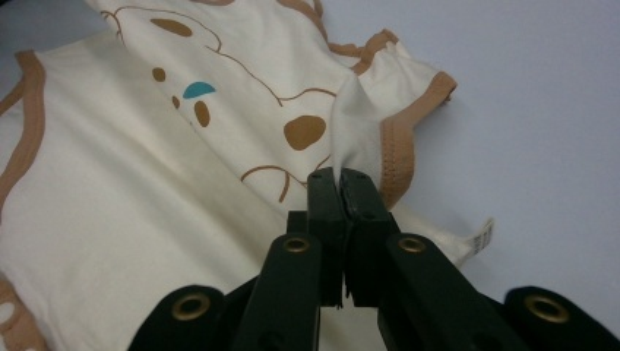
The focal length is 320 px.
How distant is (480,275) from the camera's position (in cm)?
14.3

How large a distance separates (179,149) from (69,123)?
7.7 centimetres

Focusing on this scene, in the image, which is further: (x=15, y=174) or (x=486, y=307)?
(x=15, y=174)

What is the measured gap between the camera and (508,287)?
5.64 inches

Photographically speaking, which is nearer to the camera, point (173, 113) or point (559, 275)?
point (559, 275)

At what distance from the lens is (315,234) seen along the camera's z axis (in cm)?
7.7

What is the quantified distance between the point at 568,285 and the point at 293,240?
143 mm

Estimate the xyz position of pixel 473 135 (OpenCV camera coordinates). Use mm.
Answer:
(95, -23, 184)

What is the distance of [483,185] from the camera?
0.168 metres

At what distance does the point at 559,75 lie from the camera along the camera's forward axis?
20.4 centimetres

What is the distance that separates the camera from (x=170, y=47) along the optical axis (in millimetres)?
178

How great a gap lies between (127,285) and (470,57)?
0.801ft

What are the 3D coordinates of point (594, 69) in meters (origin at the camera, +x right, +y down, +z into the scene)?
(0.185, -0.069, 0.205)

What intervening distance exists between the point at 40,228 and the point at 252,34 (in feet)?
0.525

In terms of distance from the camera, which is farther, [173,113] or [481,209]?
[173,113]

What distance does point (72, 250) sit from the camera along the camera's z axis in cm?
15.6

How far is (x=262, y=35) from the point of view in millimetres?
200
